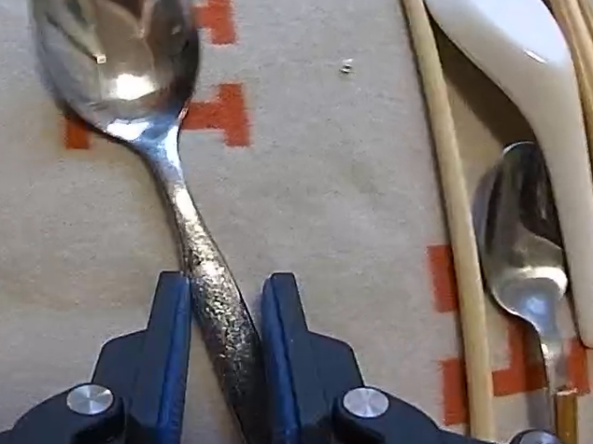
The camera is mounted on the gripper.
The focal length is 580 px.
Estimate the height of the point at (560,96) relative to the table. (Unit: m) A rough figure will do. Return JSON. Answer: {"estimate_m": 0.02}
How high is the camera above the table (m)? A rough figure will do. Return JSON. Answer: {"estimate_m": 0.14}
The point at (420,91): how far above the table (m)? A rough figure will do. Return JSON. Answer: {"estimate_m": 0.00}
